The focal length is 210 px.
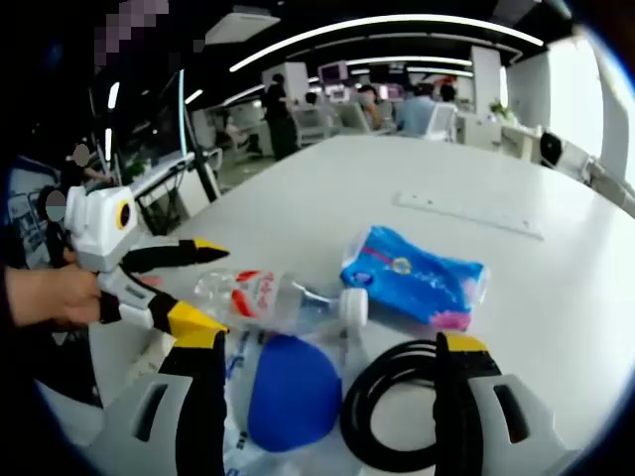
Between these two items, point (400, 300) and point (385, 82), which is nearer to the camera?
point (400, 300)

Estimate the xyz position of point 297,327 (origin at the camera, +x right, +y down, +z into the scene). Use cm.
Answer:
(-2.6, 7.3, 16.6)

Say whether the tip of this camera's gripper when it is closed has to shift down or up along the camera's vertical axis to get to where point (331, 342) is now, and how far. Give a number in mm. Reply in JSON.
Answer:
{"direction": "down", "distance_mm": 33}

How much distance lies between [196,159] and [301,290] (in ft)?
1.898

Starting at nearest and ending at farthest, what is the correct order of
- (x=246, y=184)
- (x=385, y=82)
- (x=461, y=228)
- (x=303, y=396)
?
1. (x=303, y=396)
2. (x=461, y=228)
3. (x=246, y=184)
4. (x=385, y=82)

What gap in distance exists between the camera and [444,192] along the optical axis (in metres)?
0.361

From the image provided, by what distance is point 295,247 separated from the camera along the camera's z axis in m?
0.296

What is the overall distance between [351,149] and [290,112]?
2577 millimetres

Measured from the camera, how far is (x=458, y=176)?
1.377ft

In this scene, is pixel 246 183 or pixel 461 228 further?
pixel 246 183

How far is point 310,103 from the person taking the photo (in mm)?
2428

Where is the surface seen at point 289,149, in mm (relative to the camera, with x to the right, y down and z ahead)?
(-609, -1460, 3047)

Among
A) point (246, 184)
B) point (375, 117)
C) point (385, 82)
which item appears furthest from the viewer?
point (385, 82)

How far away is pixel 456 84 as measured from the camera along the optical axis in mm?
3362

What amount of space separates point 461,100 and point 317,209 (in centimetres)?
570.5

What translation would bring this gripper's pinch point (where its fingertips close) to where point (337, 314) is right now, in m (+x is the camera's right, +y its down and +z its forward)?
(-0.003, 0.003, 0.032)

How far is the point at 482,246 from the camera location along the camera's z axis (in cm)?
23.7

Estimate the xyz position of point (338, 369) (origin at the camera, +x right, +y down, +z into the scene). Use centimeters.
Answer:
(0.9, 10.3, 14.7)

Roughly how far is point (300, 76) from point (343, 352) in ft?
19.135

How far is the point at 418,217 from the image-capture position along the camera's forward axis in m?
0.309

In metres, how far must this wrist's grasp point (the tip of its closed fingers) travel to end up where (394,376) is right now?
0.058

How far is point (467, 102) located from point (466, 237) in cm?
568.6

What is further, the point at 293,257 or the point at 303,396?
the point at 293,257

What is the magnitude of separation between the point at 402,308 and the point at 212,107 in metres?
5.704

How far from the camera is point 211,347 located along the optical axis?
0.257ft

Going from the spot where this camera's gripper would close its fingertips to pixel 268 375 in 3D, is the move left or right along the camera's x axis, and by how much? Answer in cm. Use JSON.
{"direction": "left", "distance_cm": 6.1}

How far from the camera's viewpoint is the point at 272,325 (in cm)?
15.6
